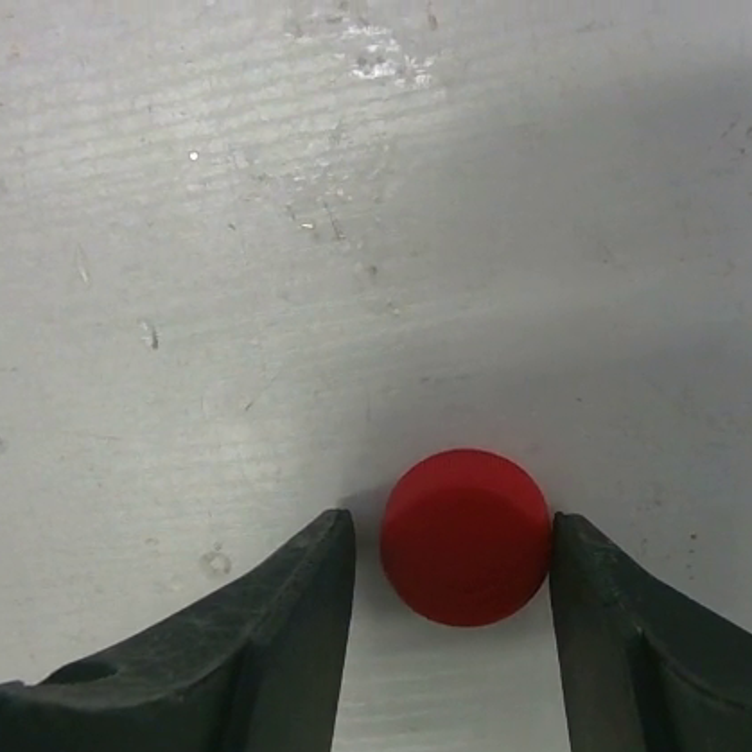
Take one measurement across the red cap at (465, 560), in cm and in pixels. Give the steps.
True size: about 3.3 cm
Edges: (465, 449), (465, 625)
Size in the image = 625 - 449 = 176 px
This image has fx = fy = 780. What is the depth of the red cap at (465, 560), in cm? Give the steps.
Depth = focal length * true size / size in the image = 780 * 3.3 / 176 = 14.6 cm
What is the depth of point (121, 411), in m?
0.144
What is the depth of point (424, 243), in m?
0.134
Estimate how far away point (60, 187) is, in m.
0.131
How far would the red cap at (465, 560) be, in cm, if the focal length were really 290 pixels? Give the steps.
Depth = focal length * true size / size in the image = 290 * 3.3 / 176 = 5.4 cm
